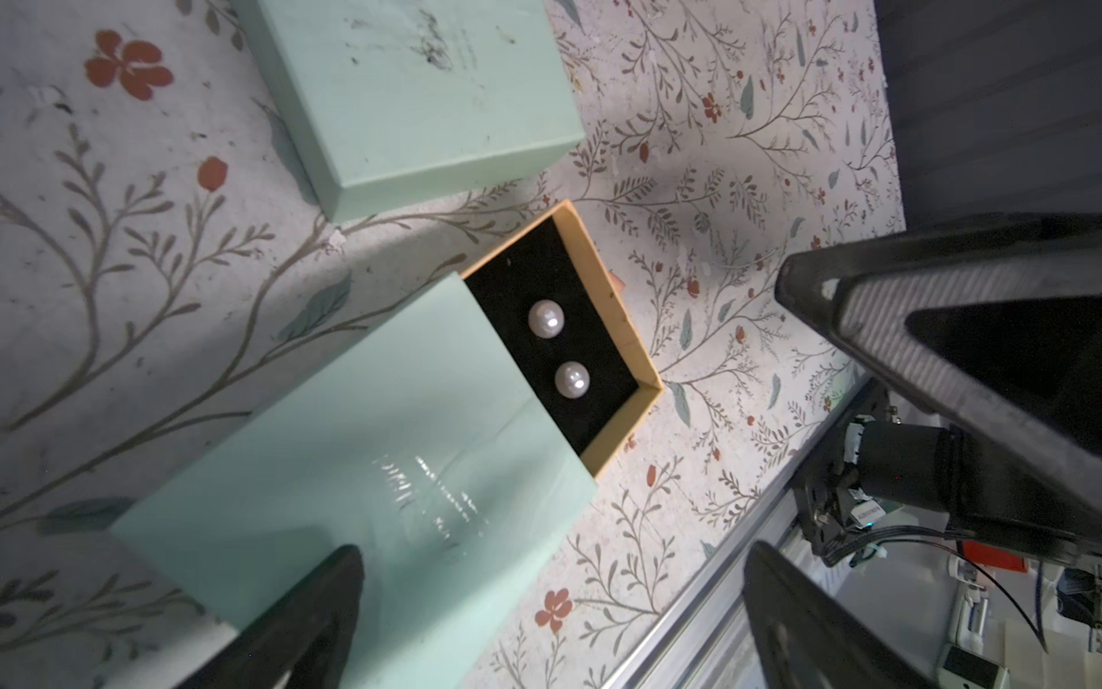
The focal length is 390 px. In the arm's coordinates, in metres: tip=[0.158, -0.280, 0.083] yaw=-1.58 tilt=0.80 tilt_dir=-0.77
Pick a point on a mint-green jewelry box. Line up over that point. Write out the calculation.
Mint-green jewelry box: at (422, 94)
Going straight down, the gripper lands at: (494, 525)
Error right in the picture ≈ -0.025 m
Error up in the picture ≈ 0.121 m
Picture right, in the arm's axes = (cos(yaw), sin(yaw)) = (cos(-1.58), sin(-1.58)) = (-0.009, -1.000)
Picture up, in the arm's axes = (-sin(yaw), cos(yaw)) = (1.000, -0.009)
Move = error right × picture right + error up × picture up = -0.025 × (-0.009, -1.000) + 0.121 × (1.000, -0.009) = (0.121, 0.024) m
Target = tip + move = (0.158, -0.280) + (0.121, 0.024) = (0.279, -0.256) m
Distance to move = √(0.121² + 0.024²) = 0.123 m
Already lined up (within 0.02 m)? 0.123 ≥ 0.02, so no
